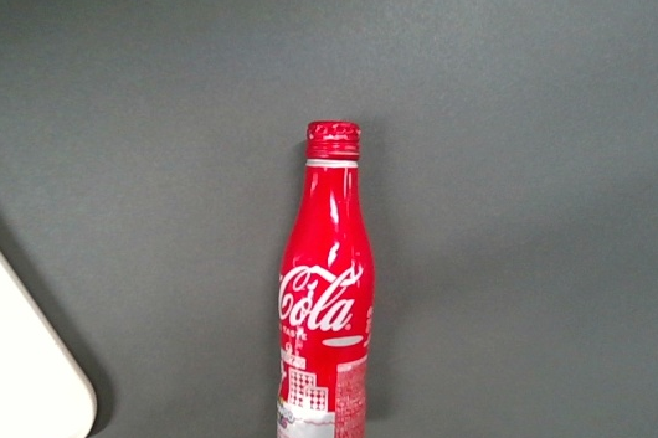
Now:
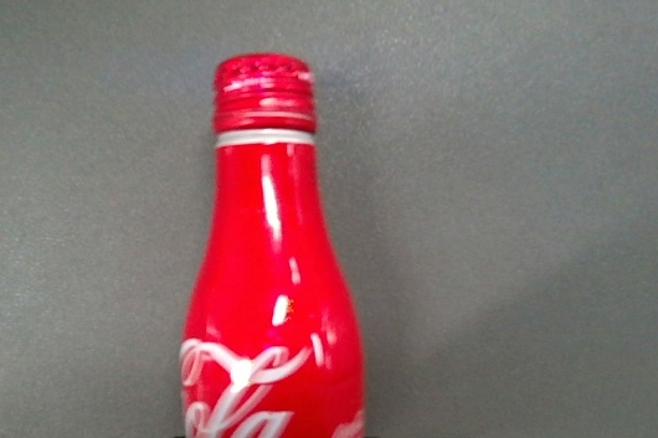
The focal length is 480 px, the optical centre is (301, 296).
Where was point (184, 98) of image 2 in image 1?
[266, 130]
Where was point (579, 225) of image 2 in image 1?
[480, 214]
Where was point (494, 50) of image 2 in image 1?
[440, 113]
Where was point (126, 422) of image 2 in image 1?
[221, 308]
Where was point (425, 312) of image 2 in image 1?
[390, 257]
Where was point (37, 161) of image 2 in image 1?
[182, 161]
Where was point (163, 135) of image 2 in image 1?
[253, 150]
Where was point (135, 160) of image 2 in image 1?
[237, 163]
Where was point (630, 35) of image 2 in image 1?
[516, 109]
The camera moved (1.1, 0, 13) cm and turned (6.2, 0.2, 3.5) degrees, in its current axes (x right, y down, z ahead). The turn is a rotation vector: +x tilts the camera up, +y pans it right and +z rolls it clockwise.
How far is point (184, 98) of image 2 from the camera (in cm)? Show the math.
In image 1: (266, 130)
Lens distortion: small
Without the rotation = (266, 130) rotated by (-6.2, -0.2, -3.5) degrees = (257, 189)
Parallax in y = 189 - 98 = 91 px
Pixels from centre = 189 - 296 = -107 px
Depth = (focal length * move down - pixels from centre * move ahead) / parallax = (480 * 0 - (-107) * 13) / 91 = (0 - (-1391)) / 91 = 1391 / 91 = 15.3 cm
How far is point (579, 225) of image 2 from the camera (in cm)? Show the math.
In image 1: (480, 214)
Lens distortion: small
Without the rotation = (480, 214) rotated by (-6.2, -0.2, -3.5) degrees = (472, 256)
Parallax in x = 472 - 579 = -107 px
Pixels from centre = 472 - 301 = 171 px
Depth = (focal length * move right - pixels from centre * move ahead) / parallax = (480 * 1.1 - 171 * 13) / (-107) = (528 - 2223) / (-107) = -1695 / (-107) = 15.8 cm
